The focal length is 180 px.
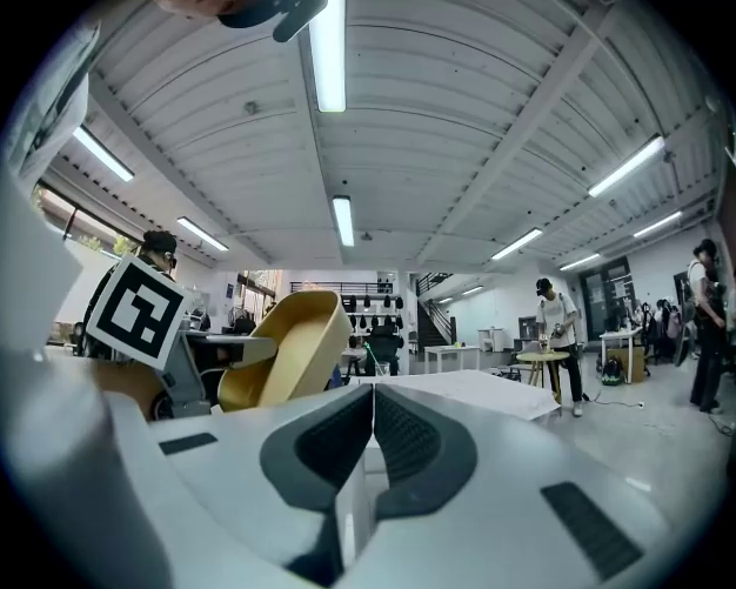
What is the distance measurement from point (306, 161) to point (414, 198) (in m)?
1.544

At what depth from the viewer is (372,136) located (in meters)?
1.475

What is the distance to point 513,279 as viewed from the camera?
4.607 m

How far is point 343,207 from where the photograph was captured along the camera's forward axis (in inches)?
81.98

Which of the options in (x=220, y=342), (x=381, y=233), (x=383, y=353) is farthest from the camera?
(x=381, y=233)

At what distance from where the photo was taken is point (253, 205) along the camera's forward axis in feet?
7.817

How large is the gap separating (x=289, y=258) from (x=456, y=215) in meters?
4.012

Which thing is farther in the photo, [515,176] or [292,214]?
[292,214]

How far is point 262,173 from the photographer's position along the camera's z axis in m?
1.823

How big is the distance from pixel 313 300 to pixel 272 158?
2.352 m

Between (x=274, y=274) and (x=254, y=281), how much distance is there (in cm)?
101.2

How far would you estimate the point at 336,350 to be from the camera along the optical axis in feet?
0.614

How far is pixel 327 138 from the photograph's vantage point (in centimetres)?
147.5

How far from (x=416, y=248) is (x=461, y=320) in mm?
4280

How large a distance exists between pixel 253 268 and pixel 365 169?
13.598 ft

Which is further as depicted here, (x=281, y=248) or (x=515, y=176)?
(x=281, y=248)

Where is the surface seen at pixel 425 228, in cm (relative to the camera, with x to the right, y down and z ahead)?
(107.6, -125.1, 315.7)

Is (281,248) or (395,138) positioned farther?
(281,248)

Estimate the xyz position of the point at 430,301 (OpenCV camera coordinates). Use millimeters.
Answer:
(2463, 277, 6708)

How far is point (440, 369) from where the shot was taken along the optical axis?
2630mm

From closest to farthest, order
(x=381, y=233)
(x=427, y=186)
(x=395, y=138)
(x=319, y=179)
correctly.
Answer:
(x=395, y=138), (x=319, y=179), (x=427, y=186), (x=381, y=233)

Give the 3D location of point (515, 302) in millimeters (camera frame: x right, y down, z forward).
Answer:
(4519, 245, 4489)

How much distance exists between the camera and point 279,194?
2.235m
